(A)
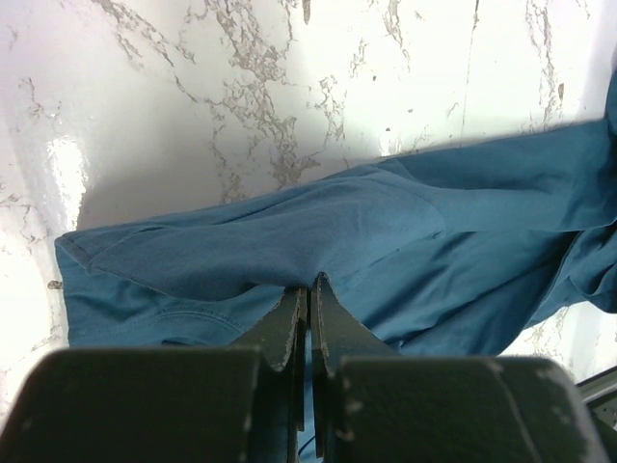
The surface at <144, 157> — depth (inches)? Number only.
8
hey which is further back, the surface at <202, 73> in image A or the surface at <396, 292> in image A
surface at <396, 292> in image A
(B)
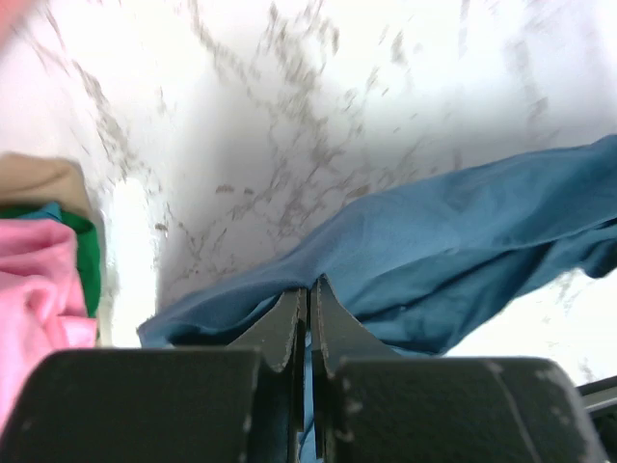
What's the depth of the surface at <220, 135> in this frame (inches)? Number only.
13
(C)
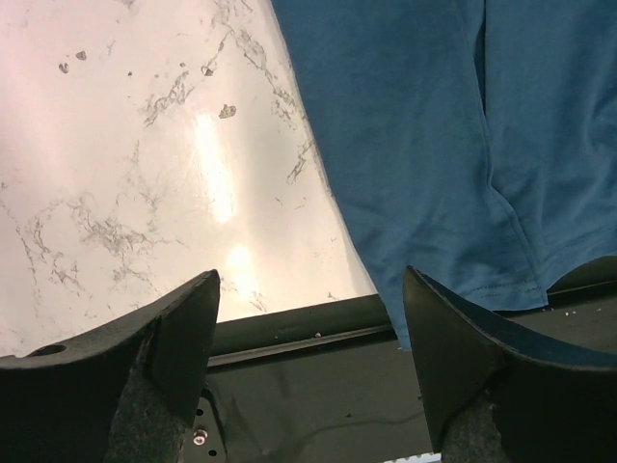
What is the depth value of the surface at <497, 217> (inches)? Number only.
10
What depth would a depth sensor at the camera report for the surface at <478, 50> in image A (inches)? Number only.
11
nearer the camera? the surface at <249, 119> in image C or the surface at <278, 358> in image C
surface at <249, 119> in image C
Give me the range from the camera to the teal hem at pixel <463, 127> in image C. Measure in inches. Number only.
9
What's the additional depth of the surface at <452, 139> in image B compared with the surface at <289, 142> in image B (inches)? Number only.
2
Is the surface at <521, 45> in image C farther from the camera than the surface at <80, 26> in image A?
yes
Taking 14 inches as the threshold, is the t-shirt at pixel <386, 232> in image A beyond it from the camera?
no
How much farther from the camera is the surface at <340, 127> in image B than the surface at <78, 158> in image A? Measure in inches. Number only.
6
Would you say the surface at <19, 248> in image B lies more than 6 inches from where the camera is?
yes
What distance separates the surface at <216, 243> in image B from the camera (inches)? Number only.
13
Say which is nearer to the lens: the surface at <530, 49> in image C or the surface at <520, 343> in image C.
surface at <520, 343> in image C
